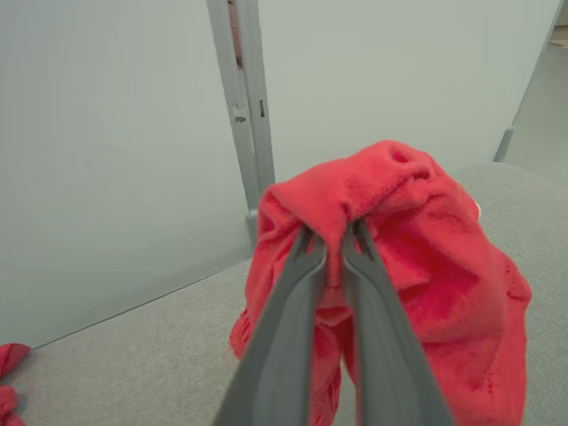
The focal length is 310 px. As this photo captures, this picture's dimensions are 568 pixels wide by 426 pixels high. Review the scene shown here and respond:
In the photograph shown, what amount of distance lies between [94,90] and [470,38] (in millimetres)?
855

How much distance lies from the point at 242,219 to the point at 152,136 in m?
0.275

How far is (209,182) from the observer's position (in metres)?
0.654

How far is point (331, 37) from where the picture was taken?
0.578 metres

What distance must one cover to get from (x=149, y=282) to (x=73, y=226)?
0.213m

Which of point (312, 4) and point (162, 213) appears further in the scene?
point (162, 213)

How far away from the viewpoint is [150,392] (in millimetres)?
331

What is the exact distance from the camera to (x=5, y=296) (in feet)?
2.005

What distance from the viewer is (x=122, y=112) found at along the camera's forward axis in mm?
514

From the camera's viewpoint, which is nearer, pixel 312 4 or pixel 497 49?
pixel 312 4

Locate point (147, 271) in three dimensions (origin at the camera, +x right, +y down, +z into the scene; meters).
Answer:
(-0.297, 0.129, 0.717)

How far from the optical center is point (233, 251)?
0.795 metres

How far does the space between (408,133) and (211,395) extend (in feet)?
2.549

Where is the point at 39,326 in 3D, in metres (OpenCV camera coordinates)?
(-0.500, 0.233, 0.680)

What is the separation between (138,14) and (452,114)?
83.1cm

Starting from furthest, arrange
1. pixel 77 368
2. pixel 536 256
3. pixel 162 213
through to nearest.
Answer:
1. pixel 162 213
2. pixel 536 256
3. pixel 77 368

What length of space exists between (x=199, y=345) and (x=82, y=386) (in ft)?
0.402

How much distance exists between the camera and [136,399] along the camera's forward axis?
327mm

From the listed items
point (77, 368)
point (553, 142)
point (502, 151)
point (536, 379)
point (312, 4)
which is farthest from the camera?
point (553, 142)

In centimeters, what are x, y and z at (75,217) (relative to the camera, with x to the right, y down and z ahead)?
(-36.7, 0.7, 58.1)

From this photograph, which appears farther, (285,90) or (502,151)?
(502,151)

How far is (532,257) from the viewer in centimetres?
41.2

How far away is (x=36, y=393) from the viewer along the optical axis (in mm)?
349
